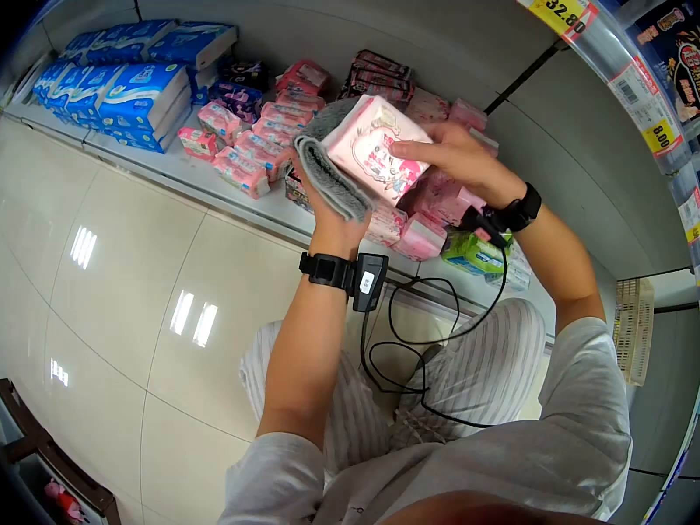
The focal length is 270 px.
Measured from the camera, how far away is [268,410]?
0.27 meters

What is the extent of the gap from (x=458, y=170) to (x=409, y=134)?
0.216 feet

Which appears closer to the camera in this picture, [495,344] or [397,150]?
[397,150]

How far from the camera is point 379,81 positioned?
47.5 cm

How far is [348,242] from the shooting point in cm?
32.6

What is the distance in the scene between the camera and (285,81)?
56.7cm

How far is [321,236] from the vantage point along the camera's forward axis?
1.046 ft

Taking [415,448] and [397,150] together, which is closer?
[397,150]

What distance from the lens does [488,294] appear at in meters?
0.66

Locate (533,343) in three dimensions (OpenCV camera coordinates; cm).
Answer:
(32.1, 14.5, 37.7)

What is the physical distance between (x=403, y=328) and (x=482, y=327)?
376mm

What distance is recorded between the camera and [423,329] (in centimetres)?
79.9

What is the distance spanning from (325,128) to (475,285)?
0.55m

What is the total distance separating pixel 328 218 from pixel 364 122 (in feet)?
0.39

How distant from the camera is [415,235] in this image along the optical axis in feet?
1.75

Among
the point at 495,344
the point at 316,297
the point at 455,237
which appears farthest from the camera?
the point at 455,237

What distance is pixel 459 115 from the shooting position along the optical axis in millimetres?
503

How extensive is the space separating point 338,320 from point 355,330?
0.44 m

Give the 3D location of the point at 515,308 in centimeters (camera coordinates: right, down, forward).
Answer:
(29.5, 8.3, 41.0)

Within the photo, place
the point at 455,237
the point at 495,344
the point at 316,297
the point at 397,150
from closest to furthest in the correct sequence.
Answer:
the point at 397,150
the point at 316,297
the point at 495,344
the point at 455,237

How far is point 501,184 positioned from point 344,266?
0.21 meters

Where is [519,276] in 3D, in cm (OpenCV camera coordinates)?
(44.2, 3.7, 60.4)
